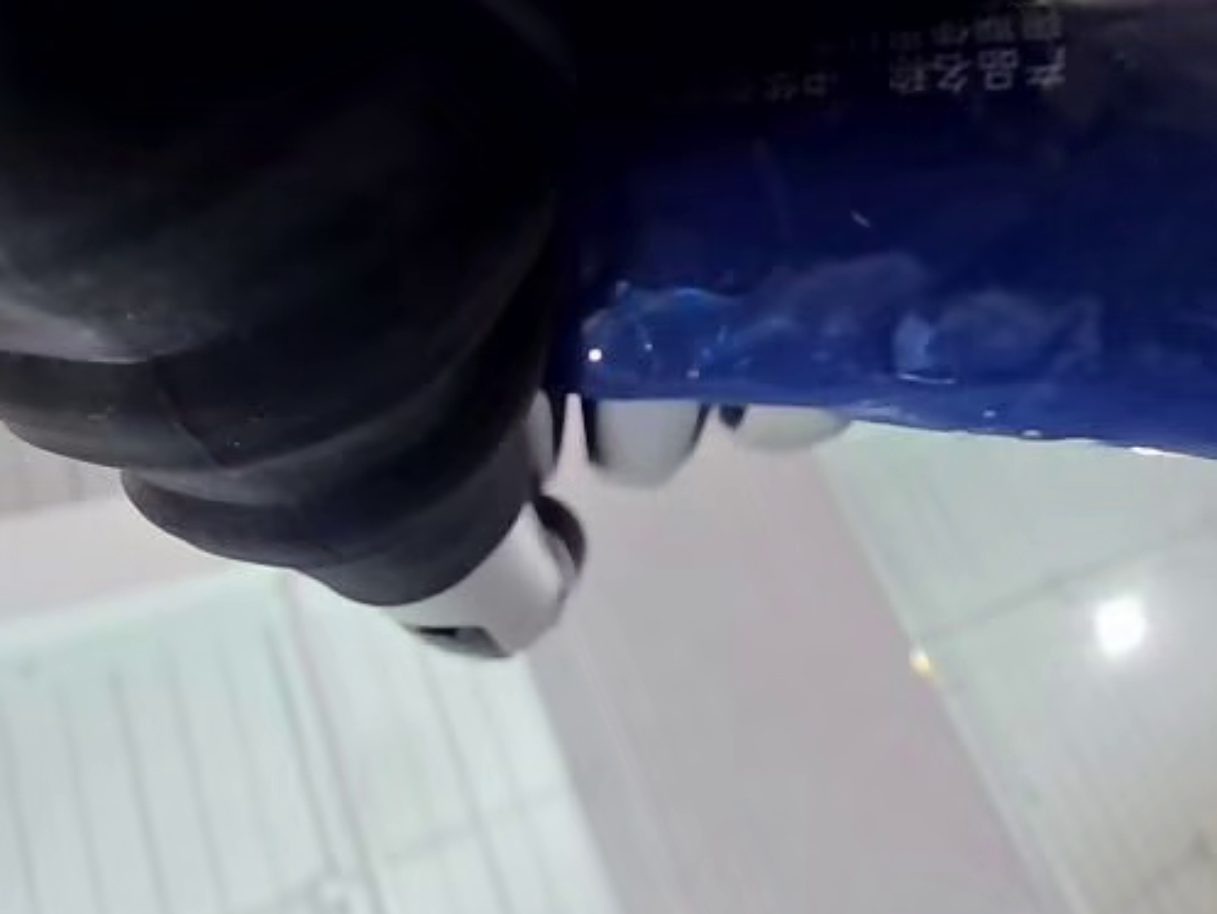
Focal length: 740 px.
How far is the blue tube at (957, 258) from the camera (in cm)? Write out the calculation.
Real size ≈ 4.2 cm
Edges: (957, 20), (957, 428)
Apparent size = 428 − 20 = 408 px
Depth = focal length × real size / apparent size = 740 × 4.2 / 408 = 7.6 cm
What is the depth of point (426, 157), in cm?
6.3
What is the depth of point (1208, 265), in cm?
7.3
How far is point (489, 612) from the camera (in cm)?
10.7
